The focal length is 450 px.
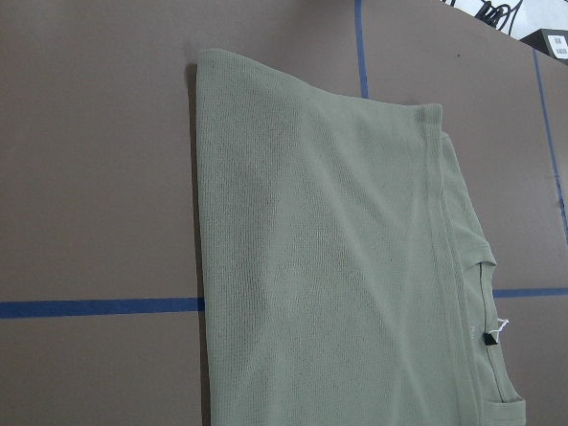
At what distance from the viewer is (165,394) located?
1.006 feet

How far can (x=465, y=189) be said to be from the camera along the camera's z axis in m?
0.551

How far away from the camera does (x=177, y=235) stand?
1.107ft

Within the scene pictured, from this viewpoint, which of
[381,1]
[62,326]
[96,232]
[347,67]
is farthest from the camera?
[381,1]

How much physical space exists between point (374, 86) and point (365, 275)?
8.53 inches

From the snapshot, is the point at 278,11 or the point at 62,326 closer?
the point at 62,326

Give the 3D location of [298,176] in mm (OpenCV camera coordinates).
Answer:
(13, -34, 412)

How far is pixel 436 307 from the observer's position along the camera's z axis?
47.4cm

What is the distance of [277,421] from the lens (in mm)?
347

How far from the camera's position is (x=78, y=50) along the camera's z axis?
326 mm

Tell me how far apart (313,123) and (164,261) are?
0.669 feet

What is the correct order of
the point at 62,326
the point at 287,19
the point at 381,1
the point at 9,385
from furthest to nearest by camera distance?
the point at 381,1
the point at 287,19
the point at 62,326
the point at 9,385

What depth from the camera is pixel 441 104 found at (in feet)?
1.865

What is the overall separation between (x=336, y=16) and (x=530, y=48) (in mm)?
437

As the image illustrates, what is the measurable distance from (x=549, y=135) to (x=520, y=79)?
10.1cm

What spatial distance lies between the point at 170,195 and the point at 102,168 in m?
0.052

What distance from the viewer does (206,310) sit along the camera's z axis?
0.333 m

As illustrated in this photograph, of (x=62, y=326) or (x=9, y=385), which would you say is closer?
(x=9, y=385)

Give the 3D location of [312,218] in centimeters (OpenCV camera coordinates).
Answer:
(2.6, 0.5, 41.0)

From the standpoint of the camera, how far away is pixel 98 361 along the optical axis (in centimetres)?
28.8

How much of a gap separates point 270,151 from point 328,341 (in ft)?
0.572

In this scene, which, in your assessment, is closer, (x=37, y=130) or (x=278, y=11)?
(x=37, y=130)

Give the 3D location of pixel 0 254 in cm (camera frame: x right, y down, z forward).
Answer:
(-17.5, 2.5, 27.2)
